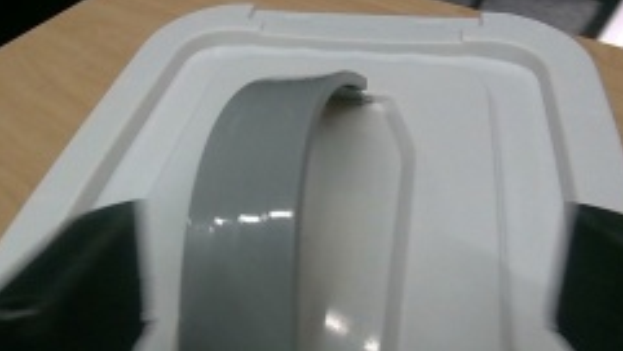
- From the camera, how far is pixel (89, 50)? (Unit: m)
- 0.481 m
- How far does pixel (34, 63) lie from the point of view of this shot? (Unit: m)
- 0.470 m
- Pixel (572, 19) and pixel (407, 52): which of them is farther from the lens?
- pixel (572, 19)
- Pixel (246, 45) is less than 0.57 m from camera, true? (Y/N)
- Y
